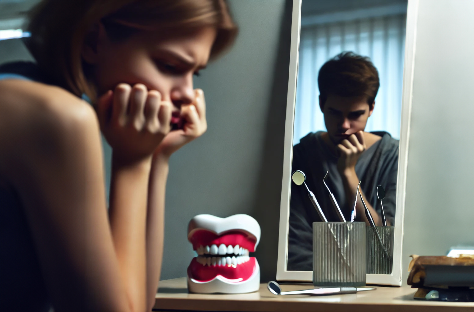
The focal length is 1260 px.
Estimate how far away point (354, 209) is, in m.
2.005
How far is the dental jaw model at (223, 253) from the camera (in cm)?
191.2
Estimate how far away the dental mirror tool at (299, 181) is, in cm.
204.5
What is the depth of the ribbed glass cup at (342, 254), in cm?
190.2
